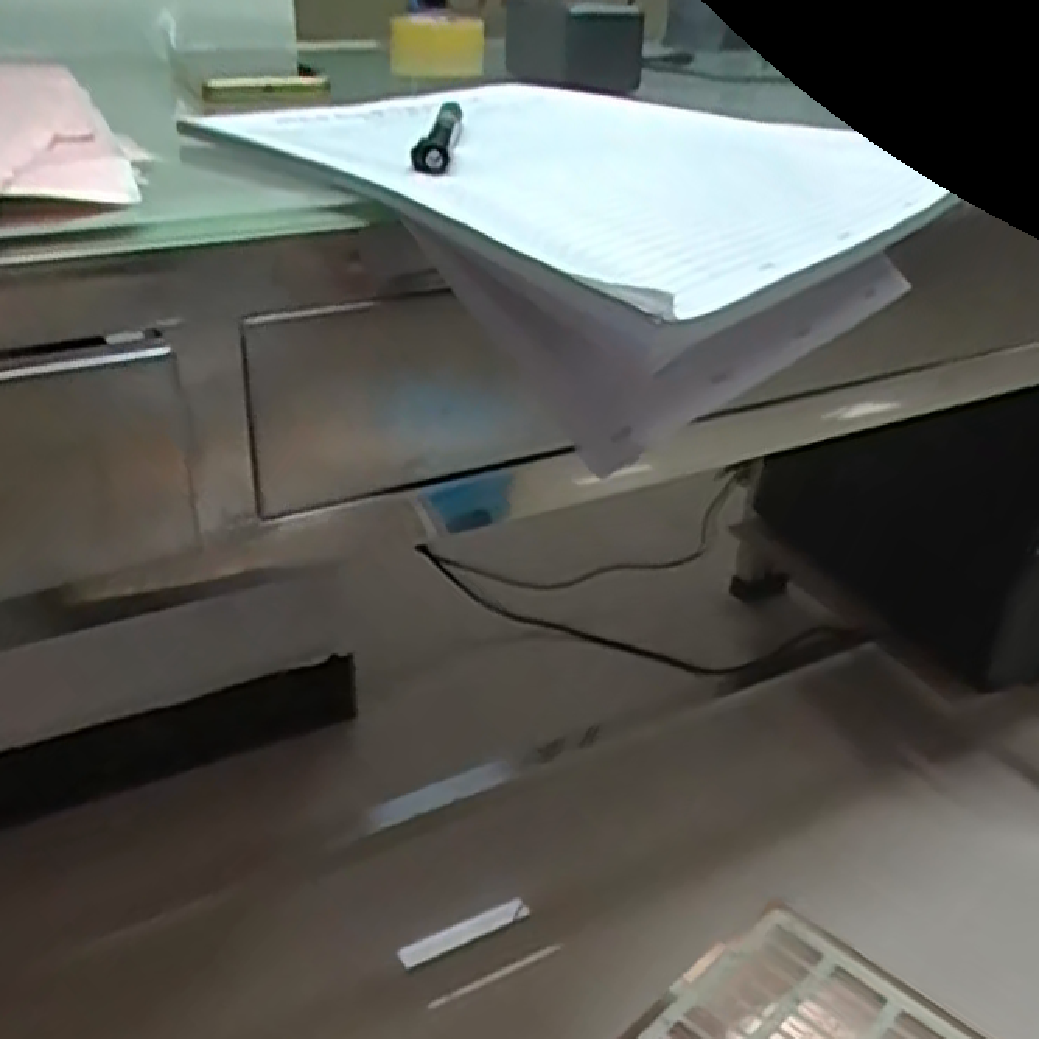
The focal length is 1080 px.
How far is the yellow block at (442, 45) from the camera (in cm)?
102.7
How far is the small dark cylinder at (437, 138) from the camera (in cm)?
47.9
